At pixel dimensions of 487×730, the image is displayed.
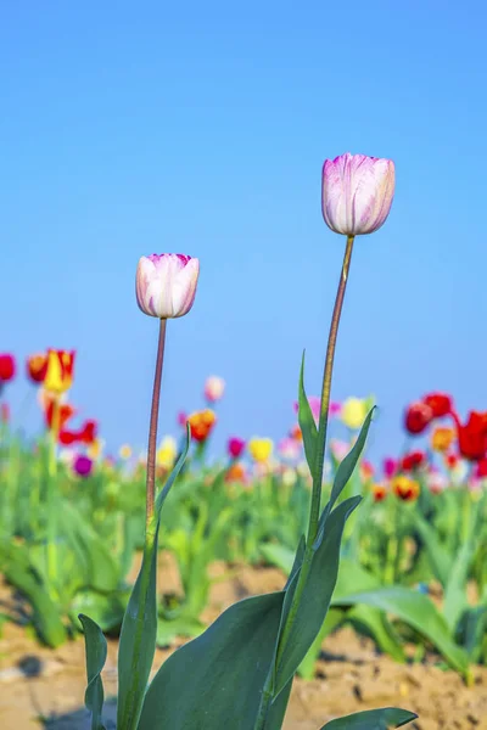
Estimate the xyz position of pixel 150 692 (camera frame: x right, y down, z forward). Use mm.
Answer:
(-174, 612, 1745)

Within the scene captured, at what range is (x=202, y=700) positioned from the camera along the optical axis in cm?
173

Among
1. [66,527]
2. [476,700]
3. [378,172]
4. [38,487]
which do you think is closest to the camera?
[378,172]

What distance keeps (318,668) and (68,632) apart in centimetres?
100

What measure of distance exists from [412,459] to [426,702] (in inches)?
80.6

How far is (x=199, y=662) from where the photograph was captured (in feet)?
5.64

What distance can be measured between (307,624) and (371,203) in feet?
2.33

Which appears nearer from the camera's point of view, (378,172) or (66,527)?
(378,172)

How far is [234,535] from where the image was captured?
5.90 m

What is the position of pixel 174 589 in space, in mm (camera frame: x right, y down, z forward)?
(-358, 1169, 4867)

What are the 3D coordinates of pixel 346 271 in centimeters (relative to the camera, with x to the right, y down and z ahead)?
(17, -16, 158)

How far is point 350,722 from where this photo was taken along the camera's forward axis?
1727 millimetres

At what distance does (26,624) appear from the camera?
3.76 metres

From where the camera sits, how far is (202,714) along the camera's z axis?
173 cm

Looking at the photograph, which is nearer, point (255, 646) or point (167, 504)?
point (255, 646)

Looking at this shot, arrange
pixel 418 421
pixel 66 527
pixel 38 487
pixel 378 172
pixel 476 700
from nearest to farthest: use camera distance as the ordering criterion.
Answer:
pixel 378 172 < pixel 476 700 < pixel 66 527 < pixel 418 421 < pixel 38 487

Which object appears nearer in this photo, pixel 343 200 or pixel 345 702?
pixel 343 200

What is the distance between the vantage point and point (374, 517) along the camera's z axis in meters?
5.65

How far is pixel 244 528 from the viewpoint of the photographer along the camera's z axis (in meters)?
6.02

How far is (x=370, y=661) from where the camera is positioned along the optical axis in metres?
3.40

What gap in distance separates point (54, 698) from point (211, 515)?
2070 millimetres

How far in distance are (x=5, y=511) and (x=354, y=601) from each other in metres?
3.08

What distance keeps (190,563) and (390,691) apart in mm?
1162
